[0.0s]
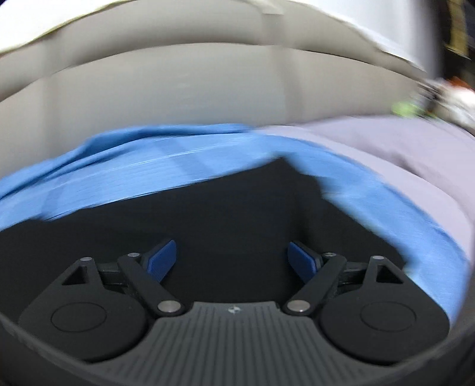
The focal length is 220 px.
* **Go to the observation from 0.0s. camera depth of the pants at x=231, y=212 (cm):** 18.8
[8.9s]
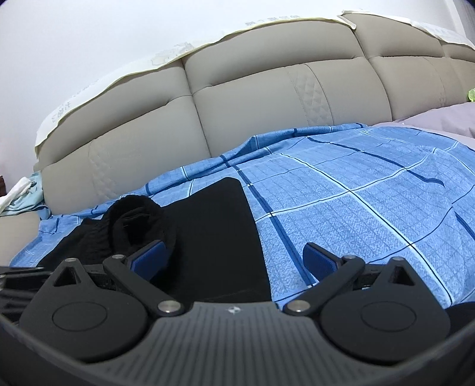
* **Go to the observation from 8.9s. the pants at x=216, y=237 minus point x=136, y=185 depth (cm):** -35.4
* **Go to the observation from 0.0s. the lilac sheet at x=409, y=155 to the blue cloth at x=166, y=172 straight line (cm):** 46.7
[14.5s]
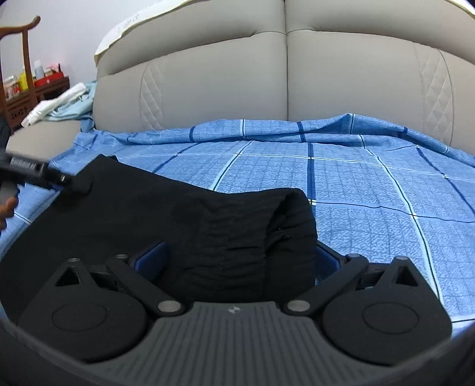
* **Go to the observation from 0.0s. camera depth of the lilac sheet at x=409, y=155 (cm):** 35.8
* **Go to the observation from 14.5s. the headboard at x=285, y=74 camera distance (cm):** 41.2
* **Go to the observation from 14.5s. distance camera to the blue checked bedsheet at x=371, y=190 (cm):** 19.6
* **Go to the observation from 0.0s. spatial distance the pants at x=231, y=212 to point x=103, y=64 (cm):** 46.0
